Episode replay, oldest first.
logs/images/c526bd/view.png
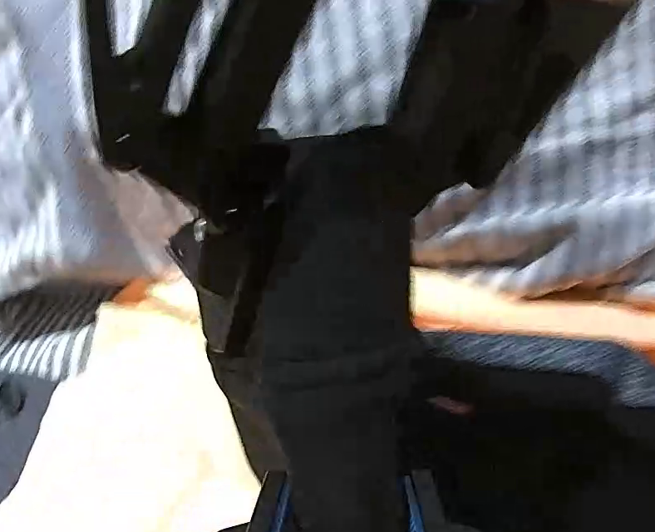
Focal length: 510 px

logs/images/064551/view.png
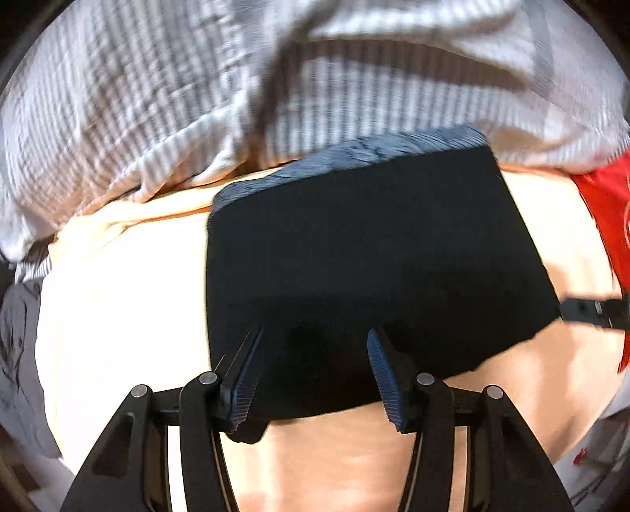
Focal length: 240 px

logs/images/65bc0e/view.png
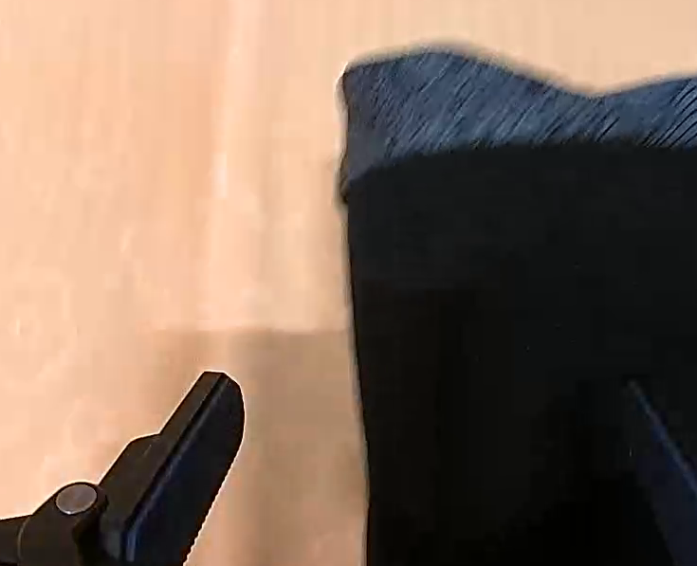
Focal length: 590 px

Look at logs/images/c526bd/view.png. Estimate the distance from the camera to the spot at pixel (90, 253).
The estimated depth of the spot at pixel (90, 253) from the camera is 31.5 cm.
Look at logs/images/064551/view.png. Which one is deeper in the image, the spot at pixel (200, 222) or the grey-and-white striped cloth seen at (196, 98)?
Given the grey-and-white striped cloth seen at (196, 98) and the spot at pixel (200, 222), the farther one from the lens is the spot at pixel (200, 222).
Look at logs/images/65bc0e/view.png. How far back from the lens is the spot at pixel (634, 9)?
The spot at pixel (634, 9) has a depth from the camera of 24.6 cm.
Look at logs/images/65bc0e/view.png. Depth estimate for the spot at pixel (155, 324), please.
Seen from the camera, the spot at pixel (155, 324) lies at a depth of 22.5 cm.
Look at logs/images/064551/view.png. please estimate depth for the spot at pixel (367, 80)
Looking through the camera, the spot at pixel (367, 80) is about 16.9 cm away.
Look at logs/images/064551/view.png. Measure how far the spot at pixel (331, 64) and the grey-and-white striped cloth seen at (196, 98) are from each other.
Going straight from the spot at pixel (331, 64) to the grey-and-white striped cloth seen at (196, 98) covers 12.8 cm.
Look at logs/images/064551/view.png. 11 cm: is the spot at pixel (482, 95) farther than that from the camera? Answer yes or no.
Yes.
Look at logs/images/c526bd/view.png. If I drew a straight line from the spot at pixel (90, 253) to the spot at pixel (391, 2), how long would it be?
A string stretched from the spot at pixel (90, 253) to the spot at pixel (391, 2) would measure 23.7 cm.
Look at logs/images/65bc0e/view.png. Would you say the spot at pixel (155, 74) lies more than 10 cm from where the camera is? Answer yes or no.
Yes.
